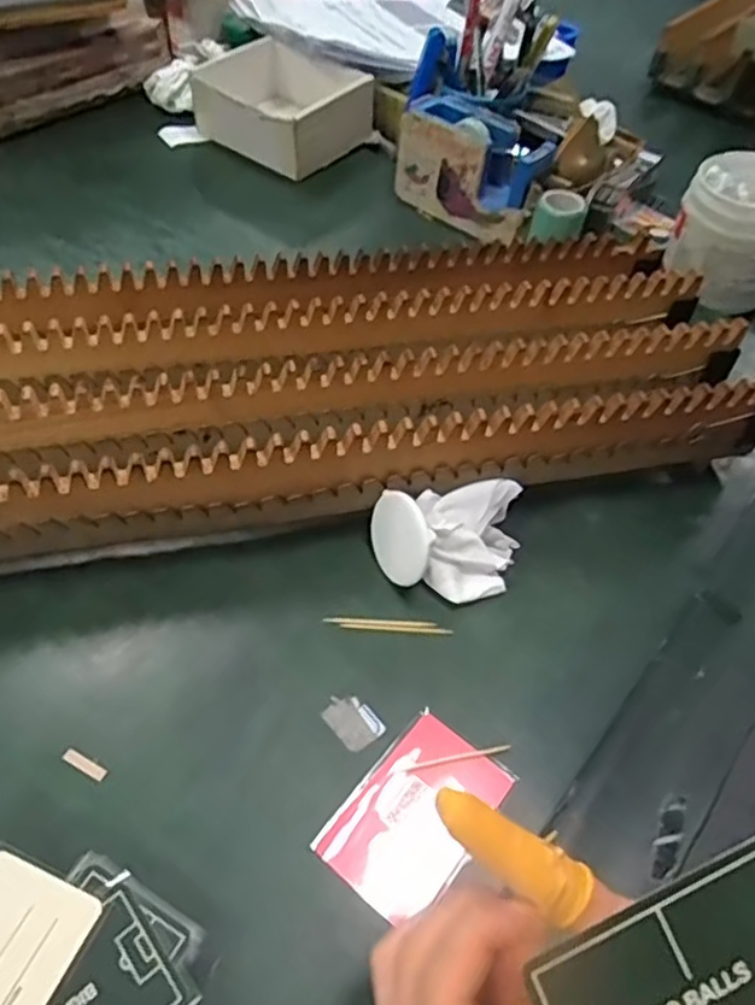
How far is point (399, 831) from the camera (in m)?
0.34
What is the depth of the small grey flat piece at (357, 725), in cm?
36.5
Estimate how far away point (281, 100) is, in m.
0.69
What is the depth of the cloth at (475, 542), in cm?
42.2
